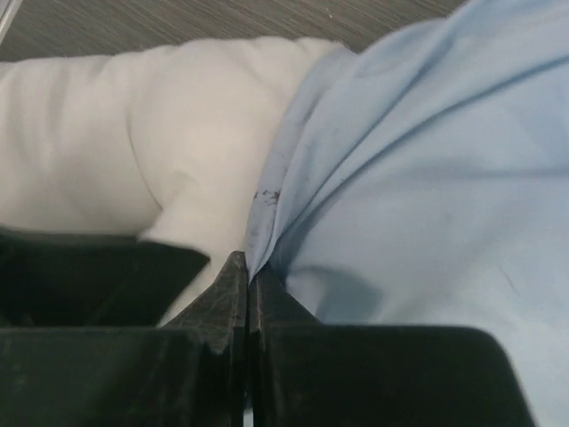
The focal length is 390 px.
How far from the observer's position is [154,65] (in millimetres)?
191

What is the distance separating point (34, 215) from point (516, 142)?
0.715ft

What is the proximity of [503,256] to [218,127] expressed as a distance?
12.6 cm

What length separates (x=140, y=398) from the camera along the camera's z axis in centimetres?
3.0

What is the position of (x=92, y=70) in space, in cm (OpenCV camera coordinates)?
(-10.1, -7.6, 19.6)

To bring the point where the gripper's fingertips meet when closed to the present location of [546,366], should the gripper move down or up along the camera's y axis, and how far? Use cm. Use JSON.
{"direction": "down", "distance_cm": 3.5}

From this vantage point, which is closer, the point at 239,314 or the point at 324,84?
the point at 239,314

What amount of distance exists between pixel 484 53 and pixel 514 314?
0.334 feet

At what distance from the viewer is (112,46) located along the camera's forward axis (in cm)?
35.6

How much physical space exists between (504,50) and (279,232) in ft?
0.38

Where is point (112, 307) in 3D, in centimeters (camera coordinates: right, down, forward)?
(-6.8, 3.7, 14.7)

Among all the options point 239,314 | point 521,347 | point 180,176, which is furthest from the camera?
point 180,176

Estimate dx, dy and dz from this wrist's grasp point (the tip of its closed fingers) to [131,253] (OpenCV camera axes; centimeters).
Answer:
(-4.8, -0.4, 0.1)

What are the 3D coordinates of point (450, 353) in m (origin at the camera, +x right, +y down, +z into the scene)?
(0.014, 0.012, 0.034)

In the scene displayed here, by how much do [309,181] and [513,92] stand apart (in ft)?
0.29

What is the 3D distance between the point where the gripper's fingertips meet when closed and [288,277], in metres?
0.02

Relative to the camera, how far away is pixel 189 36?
346 mm

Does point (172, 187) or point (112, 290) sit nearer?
point (112, 290)

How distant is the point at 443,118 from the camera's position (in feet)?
0.53

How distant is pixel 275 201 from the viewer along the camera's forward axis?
147 mm

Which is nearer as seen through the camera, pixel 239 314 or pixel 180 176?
pixel 239 314

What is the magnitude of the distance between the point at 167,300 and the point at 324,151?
9.1cm

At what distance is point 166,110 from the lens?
6.96 inches

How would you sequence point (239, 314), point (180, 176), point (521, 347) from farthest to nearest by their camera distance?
point (180, 176) > point (521, 347) > point (239, 314)

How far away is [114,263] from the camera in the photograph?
14.6 cm

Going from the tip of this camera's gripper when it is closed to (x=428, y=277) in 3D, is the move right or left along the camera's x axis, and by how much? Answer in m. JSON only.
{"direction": "right", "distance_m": 0.069}

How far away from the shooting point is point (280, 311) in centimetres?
8.9
